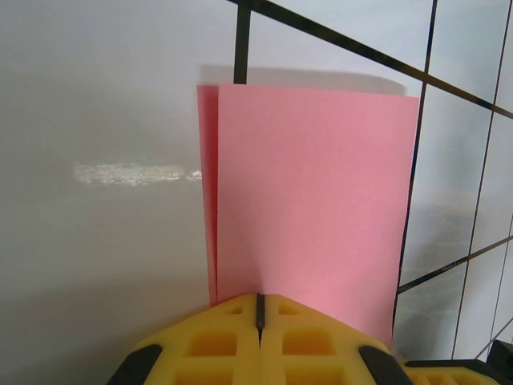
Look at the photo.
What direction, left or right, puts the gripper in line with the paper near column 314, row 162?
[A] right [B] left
[A] right
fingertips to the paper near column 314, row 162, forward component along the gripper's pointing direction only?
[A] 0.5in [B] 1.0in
[B] 1.0in
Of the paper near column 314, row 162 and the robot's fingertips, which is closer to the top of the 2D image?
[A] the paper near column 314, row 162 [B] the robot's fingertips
[A] the paper near column 314, row 162
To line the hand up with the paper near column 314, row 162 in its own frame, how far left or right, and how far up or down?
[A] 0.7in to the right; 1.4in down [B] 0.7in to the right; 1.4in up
[B] 0.7in to the right; 1.4in up
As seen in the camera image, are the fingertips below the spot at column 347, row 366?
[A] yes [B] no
[B] no
